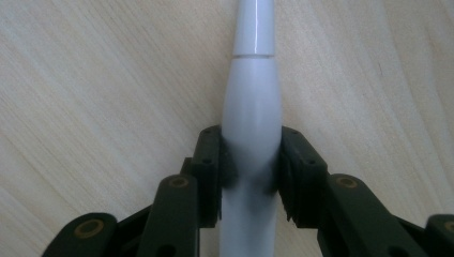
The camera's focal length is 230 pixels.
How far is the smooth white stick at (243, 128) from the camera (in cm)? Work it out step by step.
Actual size ≈ 2.2 cm
Opposite edges: (222, 128), (280, 128)
Apparent size = 280 - 222 = 58 px
Distance from the camera = focal length × actual size / apparent size = 230 × 2.2 / 58 = 8.7 cm
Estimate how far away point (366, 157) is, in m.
0.118
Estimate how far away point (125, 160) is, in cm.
11.7
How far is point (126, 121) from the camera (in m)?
0.111
